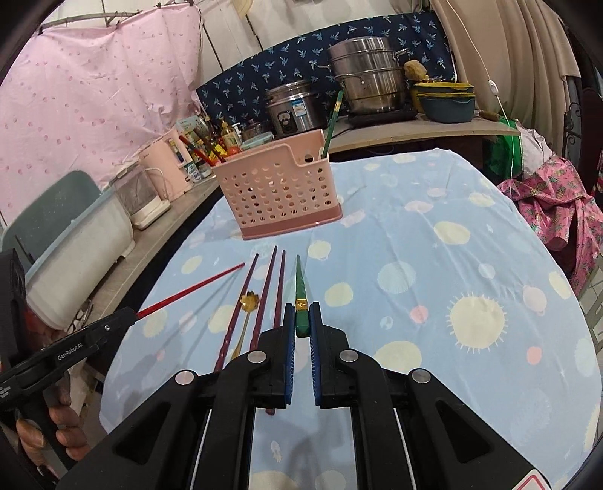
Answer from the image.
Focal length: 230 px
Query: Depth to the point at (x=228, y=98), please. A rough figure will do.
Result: 111 cm
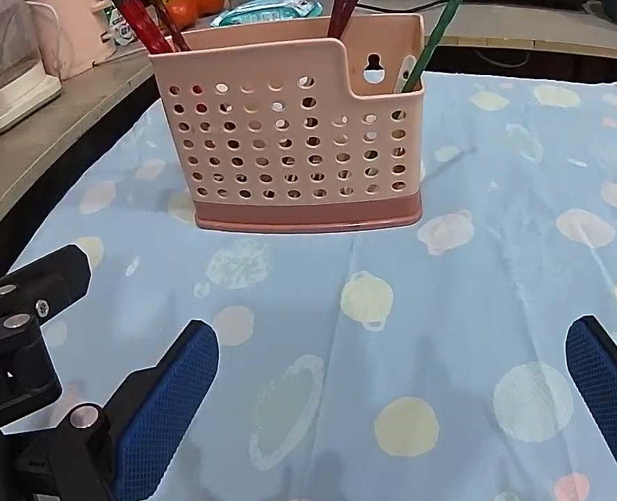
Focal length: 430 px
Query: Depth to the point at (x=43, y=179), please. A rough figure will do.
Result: 47 cm
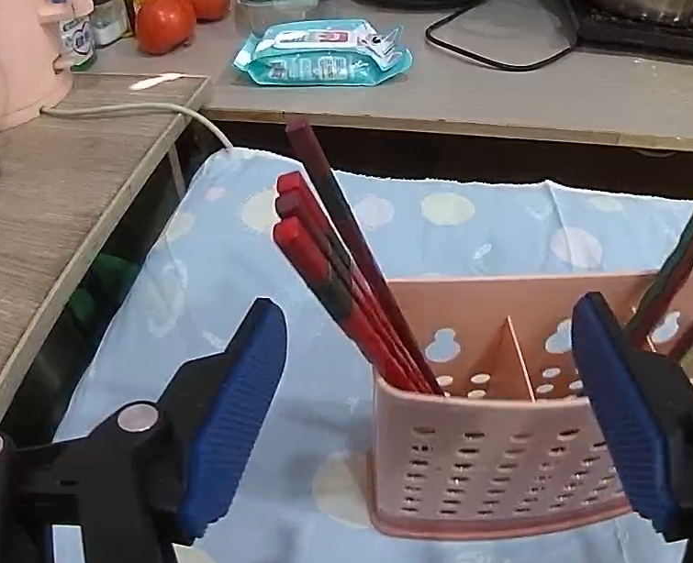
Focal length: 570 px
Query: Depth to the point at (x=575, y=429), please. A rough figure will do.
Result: 21 cm
